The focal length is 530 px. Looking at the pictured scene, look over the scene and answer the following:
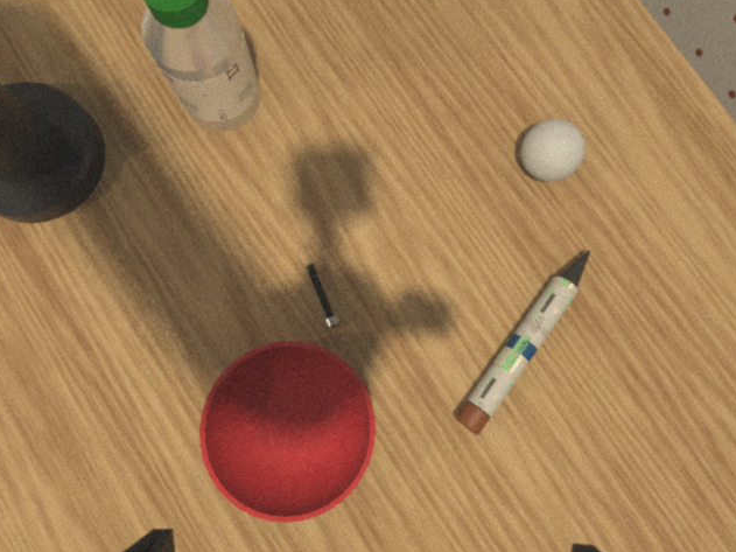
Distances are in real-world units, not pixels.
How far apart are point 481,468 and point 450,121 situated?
23.1 cm

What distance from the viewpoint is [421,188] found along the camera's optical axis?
14.11 inches

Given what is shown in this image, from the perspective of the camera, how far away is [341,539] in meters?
0.32

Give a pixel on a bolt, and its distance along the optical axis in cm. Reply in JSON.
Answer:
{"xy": [322, 299], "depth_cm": 33.6}

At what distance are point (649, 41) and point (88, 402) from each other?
45.6 centimetres

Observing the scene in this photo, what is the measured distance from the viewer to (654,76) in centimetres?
37.9

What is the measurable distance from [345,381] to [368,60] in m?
0.22

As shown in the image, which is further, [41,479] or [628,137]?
[628,137]

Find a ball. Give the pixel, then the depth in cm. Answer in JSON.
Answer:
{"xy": [553, 149], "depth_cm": 32.7}

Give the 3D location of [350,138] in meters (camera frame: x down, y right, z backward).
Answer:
(-0.095, -0.012, -0.362)

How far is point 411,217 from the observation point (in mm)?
355

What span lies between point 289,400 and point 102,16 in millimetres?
296

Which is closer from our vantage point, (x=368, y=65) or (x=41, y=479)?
(x=41, y=479)

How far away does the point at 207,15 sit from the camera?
270mm

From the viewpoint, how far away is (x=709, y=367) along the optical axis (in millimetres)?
347

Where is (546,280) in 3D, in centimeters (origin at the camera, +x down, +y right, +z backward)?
(0.3, 11.9, -35.2)

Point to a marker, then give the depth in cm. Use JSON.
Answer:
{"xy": [521, 348], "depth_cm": 32.7}

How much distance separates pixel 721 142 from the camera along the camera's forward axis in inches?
14.69

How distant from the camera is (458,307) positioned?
0.35 meters

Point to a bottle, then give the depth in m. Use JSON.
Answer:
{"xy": [203, 57], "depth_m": 0.281}

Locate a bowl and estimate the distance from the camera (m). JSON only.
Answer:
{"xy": [287, 431], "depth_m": 0.326}
